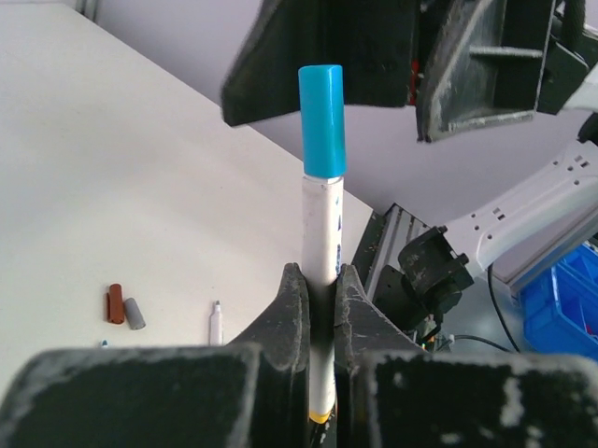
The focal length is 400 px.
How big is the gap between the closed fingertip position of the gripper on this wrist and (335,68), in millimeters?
74

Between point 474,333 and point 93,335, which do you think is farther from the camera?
point 474,333

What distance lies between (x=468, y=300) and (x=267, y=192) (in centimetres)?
40.5

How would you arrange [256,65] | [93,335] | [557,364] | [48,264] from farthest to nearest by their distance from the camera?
[48,264] > [93,335] > [256,65] > [557,364]

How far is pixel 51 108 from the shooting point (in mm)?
558

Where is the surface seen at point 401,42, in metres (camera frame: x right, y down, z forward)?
(0.046, -0.081, 0.176)

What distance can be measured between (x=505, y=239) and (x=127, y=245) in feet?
1.406

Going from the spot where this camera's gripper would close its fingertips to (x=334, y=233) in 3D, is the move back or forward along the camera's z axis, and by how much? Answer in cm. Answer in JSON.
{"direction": "back", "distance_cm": 3.5}

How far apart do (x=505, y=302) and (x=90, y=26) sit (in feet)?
3.072

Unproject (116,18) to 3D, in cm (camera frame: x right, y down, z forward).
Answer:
(-34.1, -38.7, 77.9)

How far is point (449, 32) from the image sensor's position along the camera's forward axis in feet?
0.376

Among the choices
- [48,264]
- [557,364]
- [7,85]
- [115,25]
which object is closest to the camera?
[557,364]

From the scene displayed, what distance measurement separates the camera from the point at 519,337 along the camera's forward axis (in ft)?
2.251

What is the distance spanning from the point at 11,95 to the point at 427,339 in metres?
0.632

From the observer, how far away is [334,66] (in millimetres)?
104

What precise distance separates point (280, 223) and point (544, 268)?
535mm

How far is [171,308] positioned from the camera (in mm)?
427

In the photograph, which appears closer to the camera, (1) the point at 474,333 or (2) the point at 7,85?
(2) the point at 7,85

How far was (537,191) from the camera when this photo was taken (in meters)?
0.437

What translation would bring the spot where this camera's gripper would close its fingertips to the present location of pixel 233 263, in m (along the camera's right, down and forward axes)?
(-0.091, 0.031, 0.361)

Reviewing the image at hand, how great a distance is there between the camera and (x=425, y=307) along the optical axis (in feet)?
1.604

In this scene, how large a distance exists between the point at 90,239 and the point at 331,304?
0.411 m

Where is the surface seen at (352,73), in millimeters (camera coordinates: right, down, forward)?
(26, -72, 191)

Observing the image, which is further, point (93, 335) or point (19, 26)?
point (19, 26)

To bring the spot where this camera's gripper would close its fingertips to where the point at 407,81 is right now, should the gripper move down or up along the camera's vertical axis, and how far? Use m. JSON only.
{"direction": "up", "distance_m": 0.084}

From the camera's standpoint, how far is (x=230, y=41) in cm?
73.3

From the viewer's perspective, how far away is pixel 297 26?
16.1 cm
